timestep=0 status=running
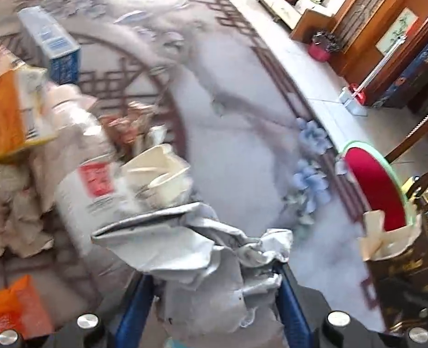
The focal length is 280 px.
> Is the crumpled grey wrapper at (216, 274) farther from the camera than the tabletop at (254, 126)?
No
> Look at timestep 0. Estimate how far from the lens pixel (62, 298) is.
0.186 metres
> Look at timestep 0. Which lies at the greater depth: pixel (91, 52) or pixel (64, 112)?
Pixel (91, 52)
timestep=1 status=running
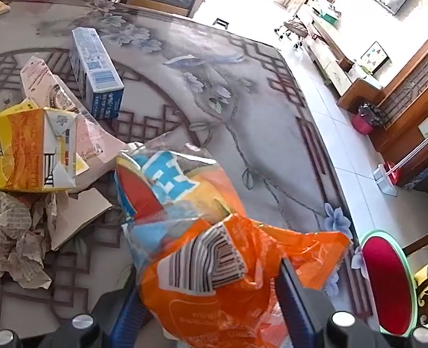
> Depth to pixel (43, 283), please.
0.184 metres
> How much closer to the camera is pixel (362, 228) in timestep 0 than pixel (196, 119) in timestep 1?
0.053 metres
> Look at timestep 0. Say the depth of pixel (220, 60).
0.426 metres
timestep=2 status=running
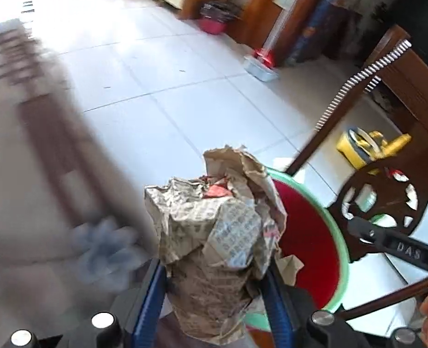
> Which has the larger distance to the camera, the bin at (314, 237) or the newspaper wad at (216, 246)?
The bin
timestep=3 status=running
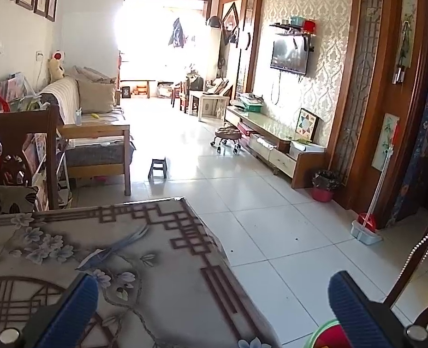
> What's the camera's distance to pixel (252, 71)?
4.109 metres
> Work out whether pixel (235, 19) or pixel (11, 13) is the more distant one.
Pixel (235, 19)
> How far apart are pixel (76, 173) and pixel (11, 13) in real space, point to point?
1.360 metres
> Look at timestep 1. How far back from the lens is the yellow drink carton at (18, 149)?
0.163 metres
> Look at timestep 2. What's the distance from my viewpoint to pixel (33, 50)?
0.334 metres
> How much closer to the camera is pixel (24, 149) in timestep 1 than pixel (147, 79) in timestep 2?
1.418 metres
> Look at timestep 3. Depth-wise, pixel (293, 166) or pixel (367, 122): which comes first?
Pixel (367, 122)
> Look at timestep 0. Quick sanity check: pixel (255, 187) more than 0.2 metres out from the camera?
Yes
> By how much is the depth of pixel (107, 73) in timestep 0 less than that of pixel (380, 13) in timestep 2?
2.292 metres
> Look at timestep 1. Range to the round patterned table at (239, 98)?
0.462 metres
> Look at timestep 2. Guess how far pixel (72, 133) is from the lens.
0.273 metres
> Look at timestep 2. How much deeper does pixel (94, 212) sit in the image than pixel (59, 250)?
0.031 metres
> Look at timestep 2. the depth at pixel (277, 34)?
1.779 metres
